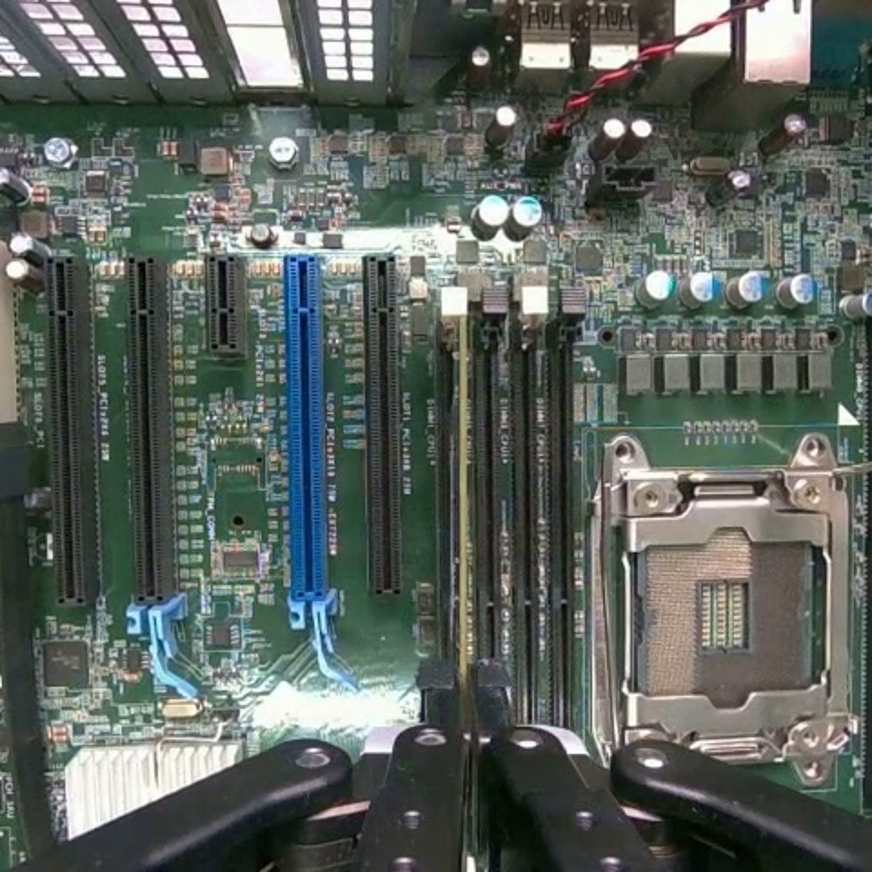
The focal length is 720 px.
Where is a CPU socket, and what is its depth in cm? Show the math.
Position in the image: (722, 564)
Edge pixels: (604, 611), (849, 607)
Size in the image = √((849 − 604)² + (611 − 607)²) = 245 px
True size ≈ 7.3 cm
Distance = focal length × true size / size in the image = 720 × 7.3 / 245 = 21.5 cm
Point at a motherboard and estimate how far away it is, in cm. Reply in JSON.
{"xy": [382, 398], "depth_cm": 19.2}
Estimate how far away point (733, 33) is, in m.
0.17
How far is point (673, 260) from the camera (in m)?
0.20
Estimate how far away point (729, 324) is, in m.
0.20
